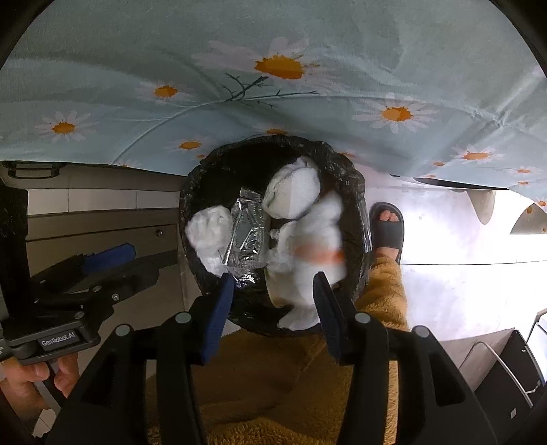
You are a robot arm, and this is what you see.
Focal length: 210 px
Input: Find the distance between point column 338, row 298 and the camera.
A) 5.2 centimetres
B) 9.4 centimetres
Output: B
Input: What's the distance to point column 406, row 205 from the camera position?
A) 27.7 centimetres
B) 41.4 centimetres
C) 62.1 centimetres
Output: C
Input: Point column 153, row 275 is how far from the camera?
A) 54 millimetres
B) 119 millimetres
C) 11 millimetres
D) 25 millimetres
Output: B
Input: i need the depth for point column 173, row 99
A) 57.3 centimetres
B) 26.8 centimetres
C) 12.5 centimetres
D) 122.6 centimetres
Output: C
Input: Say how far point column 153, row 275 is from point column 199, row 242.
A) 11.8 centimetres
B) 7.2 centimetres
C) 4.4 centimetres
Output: A
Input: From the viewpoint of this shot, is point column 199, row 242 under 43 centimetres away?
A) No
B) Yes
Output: B
